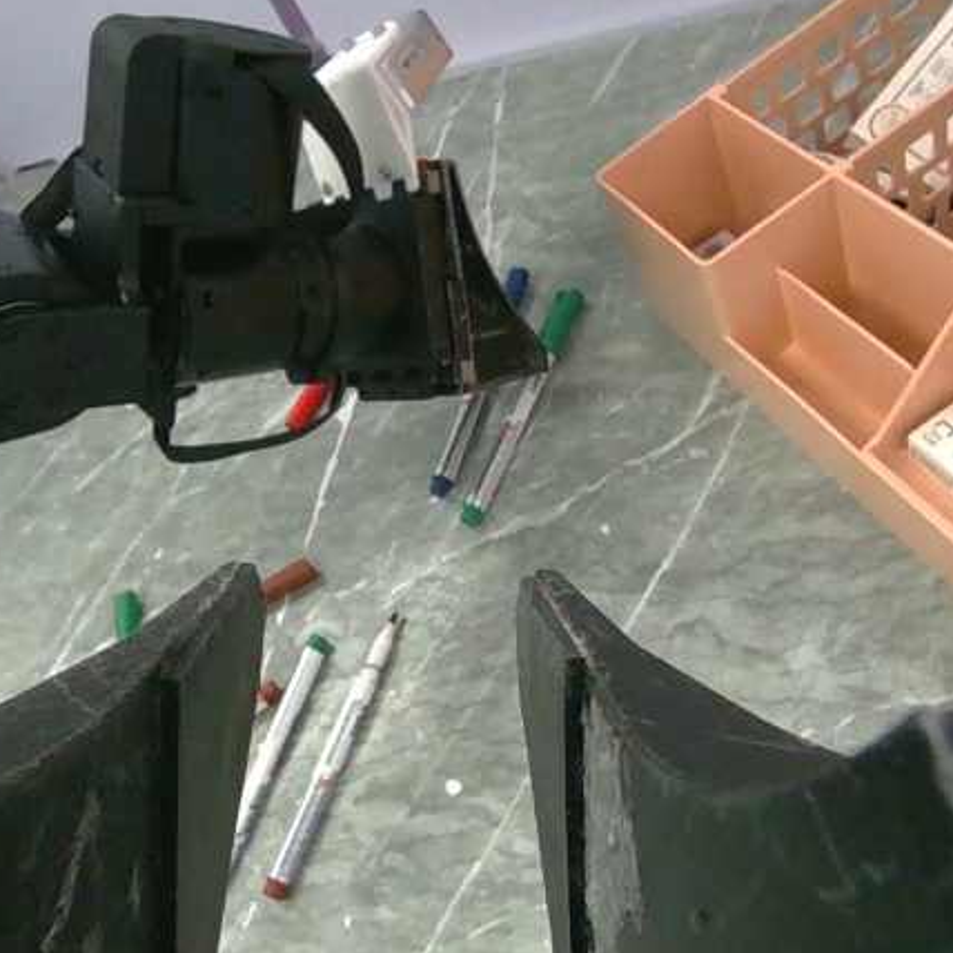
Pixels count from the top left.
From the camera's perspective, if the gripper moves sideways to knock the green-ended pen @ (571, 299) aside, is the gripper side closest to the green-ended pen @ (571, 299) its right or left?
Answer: Right.
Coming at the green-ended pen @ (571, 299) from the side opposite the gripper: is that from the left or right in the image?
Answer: Right.
